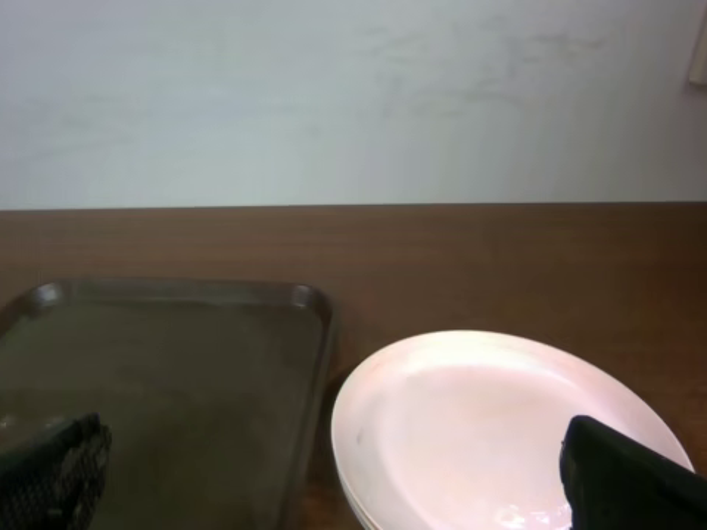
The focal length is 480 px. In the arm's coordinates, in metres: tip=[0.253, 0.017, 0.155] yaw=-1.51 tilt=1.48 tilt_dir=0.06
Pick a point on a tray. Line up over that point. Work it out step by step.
Tray: pixel (190, 358)
Spot straight below the gripper: below the image
Offset right in the image ≈ -0.121 m
Offset up in the image ≈ 0.223 m
Image right, in the arm's axes = (cos(yaw), sin(yaw)) = (cos(-1.51), sin(-1.51)) = (0.061, -0.998)
Image up, in the arm's axes = (-sin(yaw), cos(yaw)) = (0.998, 0.061)
Move = offset right * image right + offset up * image up = -0.121 * (0.061, -0.998) + 0.223 * (0.998, 0.061) = (0.215, 0.134) m
New position = tip + move = (0.253, 0.017) + (0.215, 0.134) = (0.468, 0.151) m
Distance to move = sqrt(0.215^2 + 0.134^2) = 0.253 m
Already lined up (within 0.02 m)? 0.253 >= 0.02, so no
